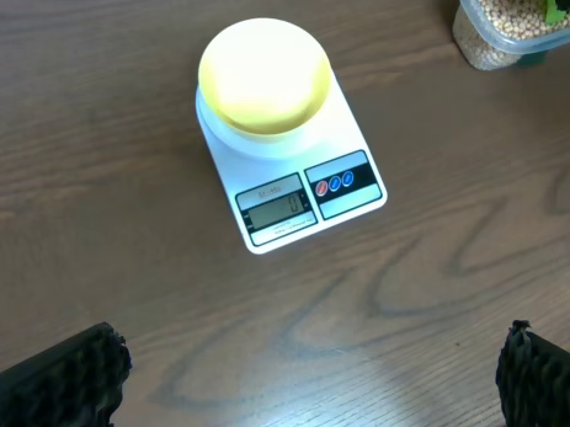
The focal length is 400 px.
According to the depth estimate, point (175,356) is 37.5 centimeters from the camera.
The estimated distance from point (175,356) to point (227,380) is 5.3 centimeters.
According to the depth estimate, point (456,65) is 46.2 centimeters from the camera.
